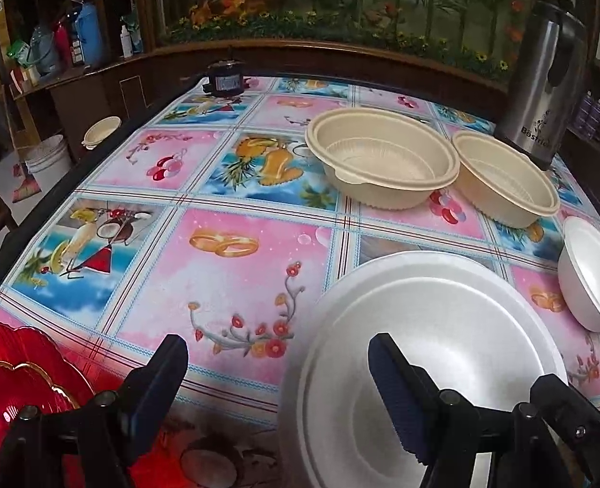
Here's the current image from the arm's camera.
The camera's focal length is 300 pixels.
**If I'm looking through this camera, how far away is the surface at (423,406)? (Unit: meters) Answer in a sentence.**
I'd say 0.068 meters.

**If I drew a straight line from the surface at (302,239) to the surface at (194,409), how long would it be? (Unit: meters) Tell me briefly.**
approx 0.139 meters

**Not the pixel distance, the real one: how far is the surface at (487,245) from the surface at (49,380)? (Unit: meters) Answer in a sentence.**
My estimate is 0.337 meters.

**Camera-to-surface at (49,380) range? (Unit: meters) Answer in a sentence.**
That's 0.102 meters.

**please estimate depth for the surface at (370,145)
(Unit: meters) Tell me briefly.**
Roughly 0.306 meters from the viewpoint.

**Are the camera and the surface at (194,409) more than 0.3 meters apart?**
no

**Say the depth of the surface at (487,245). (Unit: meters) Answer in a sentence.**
It's about 0.230 meters away.

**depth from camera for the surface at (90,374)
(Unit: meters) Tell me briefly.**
Approximately 0.136 meters.

